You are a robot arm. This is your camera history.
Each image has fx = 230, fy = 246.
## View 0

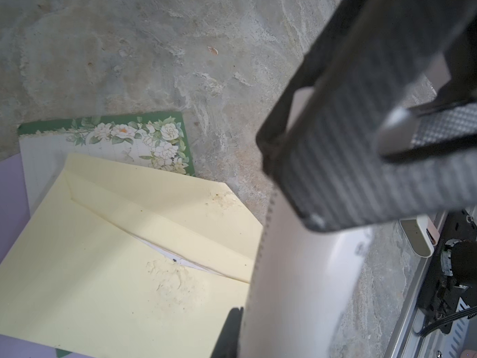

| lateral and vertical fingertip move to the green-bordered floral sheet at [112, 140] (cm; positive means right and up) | [-12.6, 3.5] |
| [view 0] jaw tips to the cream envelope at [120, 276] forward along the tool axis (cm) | 7.8 |
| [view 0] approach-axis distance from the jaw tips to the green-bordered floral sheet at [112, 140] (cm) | 13.9 |
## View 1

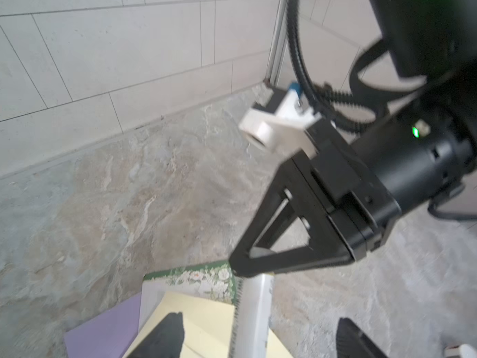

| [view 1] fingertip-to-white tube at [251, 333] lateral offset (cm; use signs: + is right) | -0.4 |
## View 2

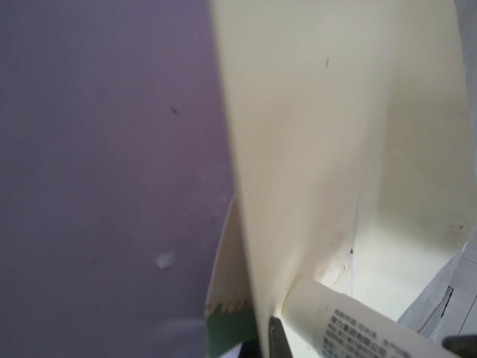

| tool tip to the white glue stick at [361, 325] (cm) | 4.0 |
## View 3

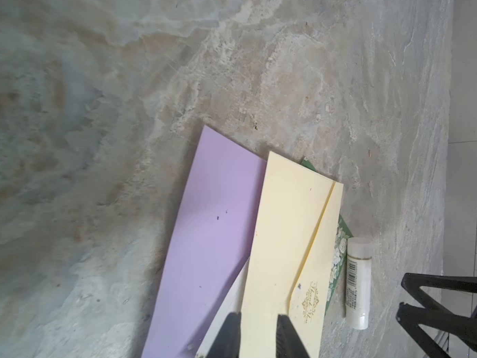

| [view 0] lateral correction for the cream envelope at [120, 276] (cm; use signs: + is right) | -11.1 |
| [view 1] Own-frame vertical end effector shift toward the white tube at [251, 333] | down |
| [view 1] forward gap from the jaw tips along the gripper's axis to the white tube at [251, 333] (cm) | 3.2 |
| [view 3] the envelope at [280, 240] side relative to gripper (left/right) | right |
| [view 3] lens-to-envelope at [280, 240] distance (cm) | 17.7 |
